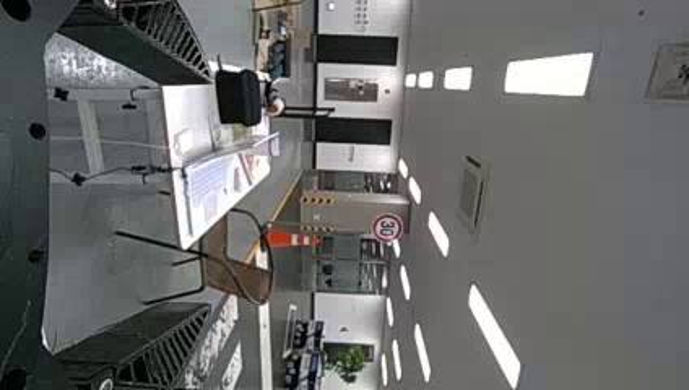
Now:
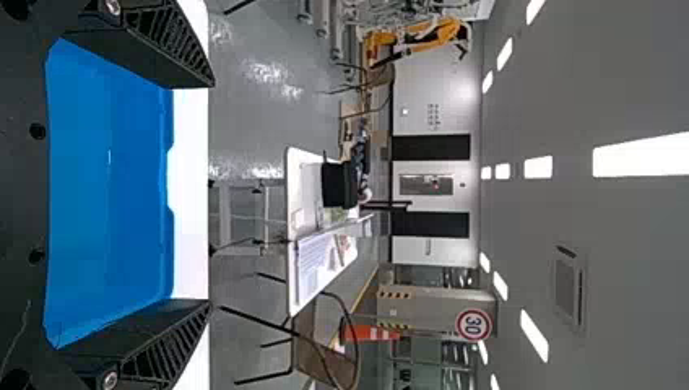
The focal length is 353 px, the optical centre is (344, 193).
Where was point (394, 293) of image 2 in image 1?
[316, 199]
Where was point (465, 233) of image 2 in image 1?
[387, 140]
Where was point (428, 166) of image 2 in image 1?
[354, 70]
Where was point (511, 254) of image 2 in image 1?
[426, 162]
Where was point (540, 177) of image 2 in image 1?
[458, 89]
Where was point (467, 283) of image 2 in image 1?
[386, 187]
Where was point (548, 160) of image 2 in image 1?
[468, 71]
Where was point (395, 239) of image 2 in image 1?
[319, 146]
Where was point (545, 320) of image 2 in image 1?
[448, 222]
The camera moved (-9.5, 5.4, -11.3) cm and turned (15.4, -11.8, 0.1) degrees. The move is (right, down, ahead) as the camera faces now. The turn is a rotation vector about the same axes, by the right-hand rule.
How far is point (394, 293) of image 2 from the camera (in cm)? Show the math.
In image 1: (316, 199)
Lens distortion: small
Corrected for the turn = (316, 199) rotated by (-15.4, 11.8, -0.1) degrees = (390, 297)
Shift in x = 390 - 394 = -4 px, too small to triangulate
Depth by eye: about 823.9 cm
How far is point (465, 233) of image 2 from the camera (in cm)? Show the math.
In image 1: (387, 140)
Lens distortion: small
Corrected for the turn = (387, 140) rotated by (-15.4, 11.8, -0.1) degrees = (464, 235)
Shift in y = 235 - 233 = 2 px, too small to triangulate
Depth by eye: about 902.7 cm
